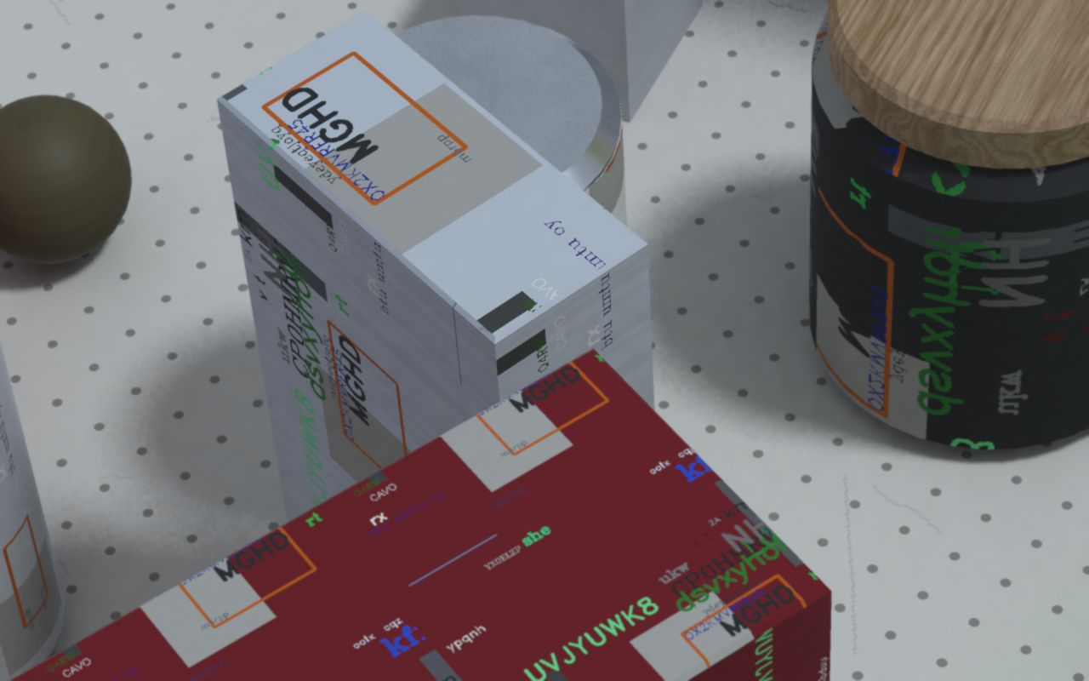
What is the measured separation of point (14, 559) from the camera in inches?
30.52

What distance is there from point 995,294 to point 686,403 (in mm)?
96

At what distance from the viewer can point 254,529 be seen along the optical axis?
834 millimetres

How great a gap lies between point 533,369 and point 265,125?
74 mm

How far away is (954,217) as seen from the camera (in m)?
0.775

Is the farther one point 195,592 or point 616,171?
point 616,171

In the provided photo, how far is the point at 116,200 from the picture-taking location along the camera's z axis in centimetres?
87.7

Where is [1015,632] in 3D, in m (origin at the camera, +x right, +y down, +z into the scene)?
(0.109, 0.067, 0.803)

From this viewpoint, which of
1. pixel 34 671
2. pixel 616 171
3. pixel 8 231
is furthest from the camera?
pixel 8 231

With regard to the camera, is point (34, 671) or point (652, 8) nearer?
point (34, 671)

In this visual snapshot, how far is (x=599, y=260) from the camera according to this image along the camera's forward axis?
2.099 feet

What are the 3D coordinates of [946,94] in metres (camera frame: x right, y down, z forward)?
(0.088, -0.054, 0.763)

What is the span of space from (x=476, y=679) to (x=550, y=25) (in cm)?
45.5

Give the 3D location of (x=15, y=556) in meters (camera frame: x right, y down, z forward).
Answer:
(-0.118, 0.048, 0.775)

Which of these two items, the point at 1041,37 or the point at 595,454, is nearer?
the point at 595,454

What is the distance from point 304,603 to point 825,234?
35.8 centimetres

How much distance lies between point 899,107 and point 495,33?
0.296 feet

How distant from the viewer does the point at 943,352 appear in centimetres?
81.0

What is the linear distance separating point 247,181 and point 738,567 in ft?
0.756

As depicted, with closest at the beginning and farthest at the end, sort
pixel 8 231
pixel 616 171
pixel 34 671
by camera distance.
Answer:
pixel 34 671
pixel 616 171
pixel 8 231

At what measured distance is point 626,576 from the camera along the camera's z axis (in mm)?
479

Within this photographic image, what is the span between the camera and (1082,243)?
0.782 m

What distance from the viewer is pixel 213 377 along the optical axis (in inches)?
34.14
